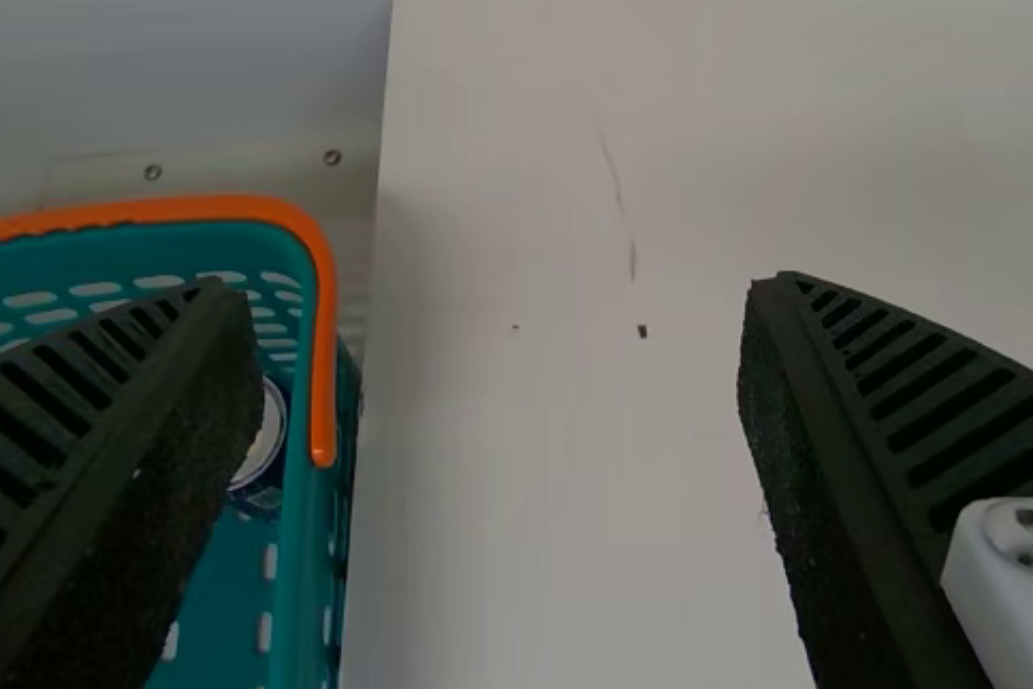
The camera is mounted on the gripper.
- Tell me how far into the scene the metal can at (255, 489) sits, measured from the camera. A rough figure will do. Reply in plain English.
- About 351 mm.
